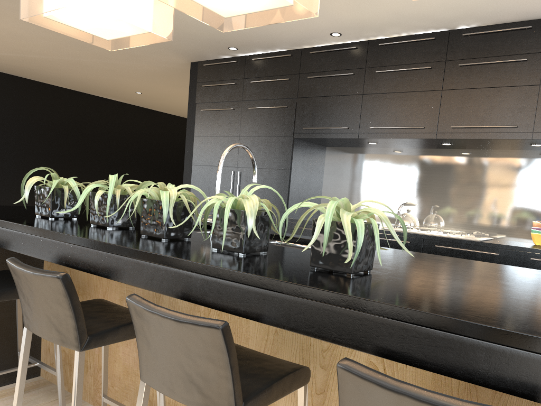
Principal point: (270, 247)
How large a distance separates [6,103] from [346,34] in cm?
563

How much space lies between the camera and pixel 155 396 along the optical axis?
2.32m

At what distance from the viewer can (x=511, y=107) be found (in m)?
3.59

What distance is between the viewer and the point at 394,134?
4137 millimetres

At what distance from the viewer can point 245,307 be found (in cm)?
122

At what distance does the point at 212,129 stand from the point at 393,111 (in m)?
2.17

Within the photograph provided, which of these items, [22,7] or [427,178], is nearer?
[22,7]

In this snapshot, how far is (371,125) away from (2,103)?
589 cm

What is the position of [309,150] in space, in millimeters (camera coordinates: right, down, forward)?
(425, -1050, 5034)

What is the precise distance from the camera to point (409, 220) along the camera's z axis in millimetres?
4281

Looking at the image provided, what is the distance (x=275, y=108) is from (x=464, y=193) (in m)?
2.07

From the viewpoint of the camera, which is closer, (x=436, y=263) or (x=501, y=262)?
(x=436, y=263)

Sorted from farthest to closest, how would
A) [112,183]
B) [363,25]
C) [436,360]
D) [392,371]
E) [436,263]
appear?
1. [363,25]
2. [112,183]
3. [436,263]
4. [392,371]
5. [436,360]

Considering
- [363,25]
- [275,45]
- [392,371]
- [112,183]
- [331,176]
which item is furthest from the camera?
[331,176]

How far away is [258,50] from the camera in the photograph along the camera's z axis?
16.0ft

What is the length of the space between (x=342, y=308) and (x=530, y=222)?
380 cm

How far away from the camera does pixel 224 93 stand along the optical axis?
5.25m

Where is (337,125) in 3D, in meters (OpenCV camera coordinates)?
(0.64, -1.17, 4.46)

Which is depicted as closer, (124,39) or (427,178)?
(124,39)

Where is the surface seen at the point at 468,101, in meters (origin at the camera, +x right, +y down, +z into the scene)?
(1.60, -1.18, 3.77)

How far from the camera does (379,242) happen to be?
1249 mm

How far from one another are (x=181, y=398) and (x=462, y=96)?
11.5 ft

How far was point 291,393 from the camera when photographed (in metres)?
1.85
